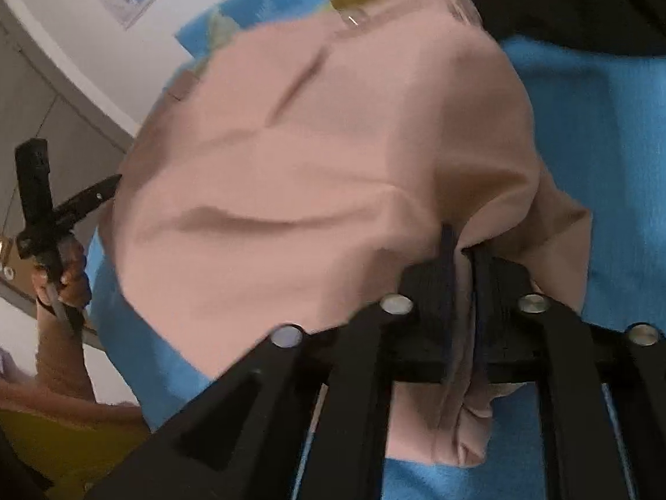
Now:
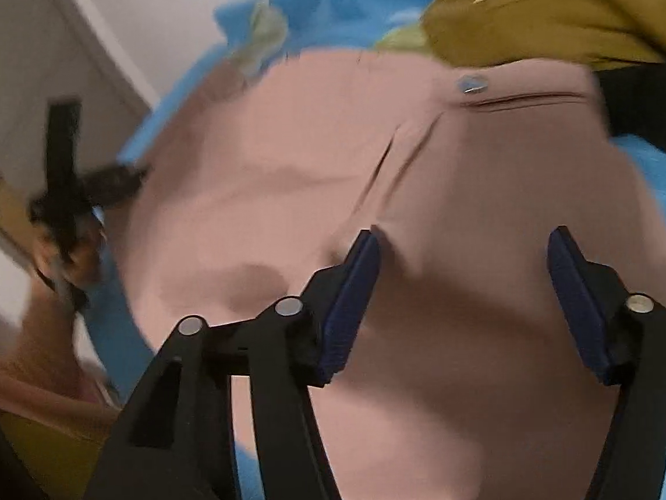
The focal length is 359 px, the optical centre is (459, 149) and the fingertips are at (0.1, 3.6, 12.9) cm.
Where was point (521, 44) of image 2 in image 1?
out of view
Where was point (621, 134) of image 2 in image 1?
[507, 37]
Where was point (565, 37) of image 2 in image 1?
out of view
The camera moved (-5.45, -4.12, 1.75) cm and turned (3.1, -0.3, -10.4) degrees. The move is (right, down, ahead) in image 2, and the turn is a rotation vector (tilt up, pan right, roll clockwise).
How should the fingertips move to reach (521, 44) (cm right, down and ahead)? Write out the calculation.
Match in image 1: out of view, so can't triangulate
Depth by eye: about 19.8 cm
Right of the camera: about 3.6 cm
Down from the camera: about -6.0 cm
From the fingertips = (right, down, depth) - fingertips = (3.6, -6.0, 19.8) - (0.1, 3.6, 12.9) = (3.5, -9.6, 6.9) cm
Between the fingers? no
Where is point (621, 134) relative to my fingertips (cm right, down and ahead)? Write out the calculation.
Match in image 1: (507, 37)
Lens distortion: too large to triangulate
Depth by eye: about 19.4 cm
Right of the camera: about 9.4 cm
Down from the camera: about -0.8 cm
From the fingertips = (right, down, depth) - fingertips = (9.4, -0.8, 19.4) - (0.1, 3.6, 12.9) = (9.3, -4.4, 6.5) cm
Between the fingers? no
